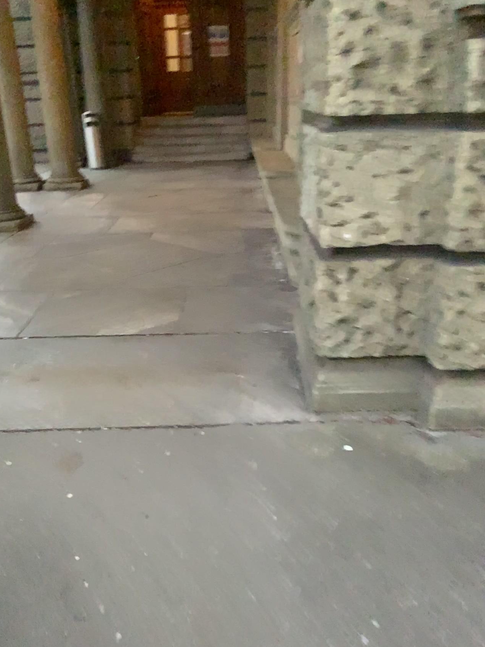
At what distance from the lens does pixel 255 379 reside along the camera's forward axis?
124 inches

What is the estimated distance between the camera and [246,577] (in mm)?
1898

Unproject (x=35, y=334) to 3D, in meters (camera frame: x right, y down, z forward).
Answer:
(-1.29, 0.07, 3.75)

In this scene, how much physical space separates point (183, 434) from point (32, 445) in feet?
2.14

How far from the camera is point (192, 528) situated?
2.11 m

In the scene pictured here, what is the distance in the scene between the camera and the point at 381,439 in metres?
2.60

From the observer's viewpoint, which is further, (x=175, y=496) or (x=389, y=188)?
(x=389, y=188)

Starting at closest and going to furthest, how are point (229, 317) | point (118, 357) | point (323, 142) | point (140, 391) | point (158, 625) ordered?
point (158, 625) → point (323, 142) → point (140, 391) → point (118, 357) → point (229, 317)

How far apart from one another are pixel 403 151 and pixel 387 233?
335mm

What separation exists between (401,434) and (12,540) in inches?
63.1

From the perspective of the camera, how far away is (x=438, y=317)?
8.50ft

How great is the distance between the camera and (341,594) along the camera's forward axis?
1827 mm

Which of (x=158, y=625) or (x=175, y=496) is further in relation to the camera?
(x=175, y=496)

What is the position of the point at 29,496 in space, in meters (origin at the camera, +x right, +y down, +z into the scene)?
(-0.81, 0.66, 2.28)

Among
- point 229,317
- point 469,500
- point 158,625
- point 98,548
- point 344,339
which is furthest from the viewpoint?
point 229,317

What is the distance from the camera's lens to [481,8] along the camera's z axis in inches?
83.9

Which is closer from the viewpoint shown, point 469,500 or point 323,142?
point 469,500

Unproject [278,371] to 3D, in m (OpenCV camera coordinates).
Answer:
(0.19, 0.26, 3.24)

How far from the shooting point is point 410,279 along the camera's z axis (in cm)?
258

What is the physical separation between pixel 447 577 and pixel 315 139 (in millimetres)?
1658

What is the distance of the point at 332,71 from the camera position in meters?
2.31

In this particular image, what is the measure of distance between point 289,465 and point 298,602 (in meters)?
0.69

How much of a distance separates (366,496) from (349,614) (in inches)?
21.7
